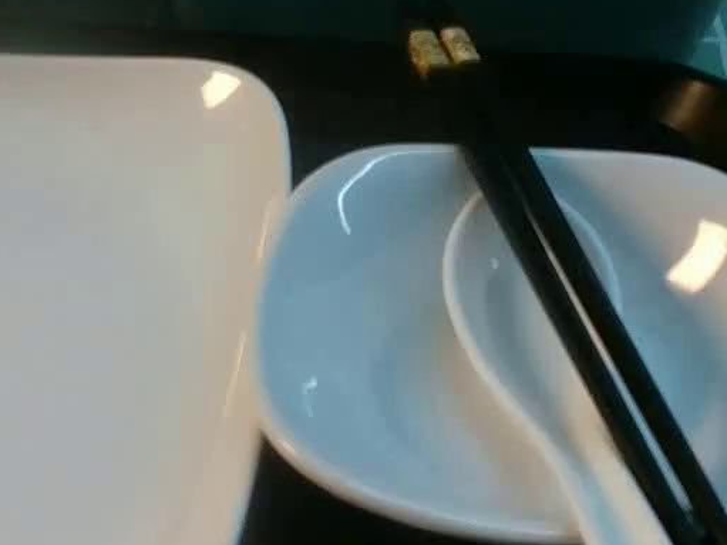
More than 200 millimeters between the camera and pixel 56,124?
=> Yes
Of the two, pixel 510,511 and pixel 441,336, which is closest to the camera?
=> pixel 510,511
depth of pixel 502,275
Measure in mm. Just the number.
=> 309
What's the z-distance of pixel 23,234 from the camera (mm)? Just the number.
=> 331
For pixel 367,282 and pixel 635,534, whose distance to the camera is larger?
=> pixel 367,282
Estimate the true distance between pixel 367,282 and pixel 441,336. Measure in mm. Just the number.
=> 23
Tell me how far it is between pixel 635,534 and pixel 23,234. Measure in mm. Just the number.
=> 179
